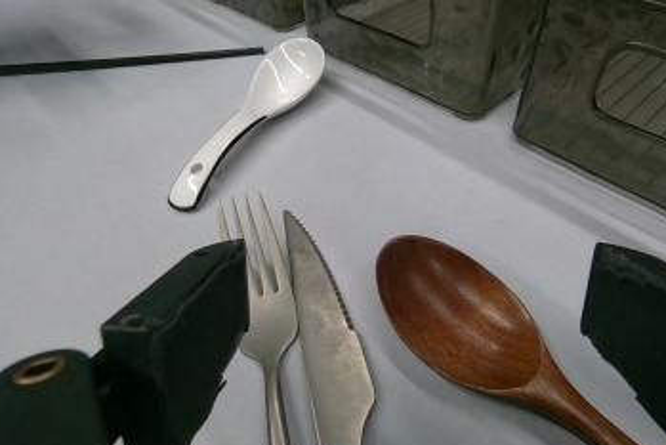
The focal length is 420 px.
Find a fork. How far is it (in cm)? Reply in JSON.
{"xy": [268, 339], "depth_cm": 14.7}
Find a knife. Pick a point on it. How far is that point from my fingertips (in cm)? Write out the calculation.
Where the fingertips would meet: at (406, 253), depth ≈ 11.2 cm
Knife: at (338, 377), depth ≈ 13.8 cm
Forward = object depth − fingertip depth = 13.8 − 11.2 = 2.6 cm
Right of the fingertips ≈ -2.0 cm
Down from the fingertips ≈ 4.3 cm
Total distance = √(forward² + right² + down²) = √(2.6² + (-2.0)² + 4.3²) = 5.4 cm
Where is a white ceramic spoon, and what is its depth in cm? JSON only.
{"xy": [291, 69], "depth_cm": 24.7}
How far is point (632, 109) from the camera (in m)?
0.221
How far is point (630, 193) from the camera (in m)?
0.186
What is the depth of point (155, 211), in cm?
19.6
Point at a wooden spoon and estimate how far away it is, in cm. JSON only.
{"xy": [458, 317], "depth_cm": 14.0}
